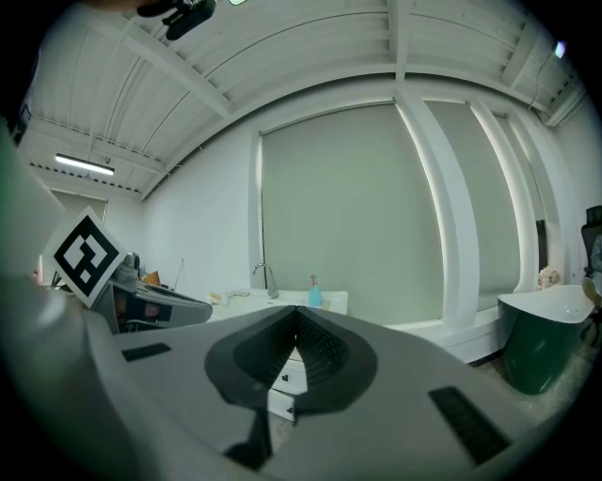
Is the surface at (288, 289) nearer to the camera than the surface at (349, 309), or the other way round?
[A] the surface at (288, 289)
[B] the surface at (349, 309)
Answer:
B
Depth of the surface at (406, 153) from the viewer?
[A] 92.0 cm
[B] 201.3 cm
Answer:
A
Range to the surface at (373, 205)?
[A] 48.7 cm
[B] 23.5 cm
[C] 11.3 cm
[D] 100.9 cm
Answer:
D
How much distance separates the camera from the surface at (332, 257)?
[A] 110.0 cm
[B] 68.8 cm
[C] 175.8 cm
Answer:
A
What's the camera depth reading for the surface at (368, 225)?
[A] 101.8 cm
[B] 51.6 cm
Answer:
A
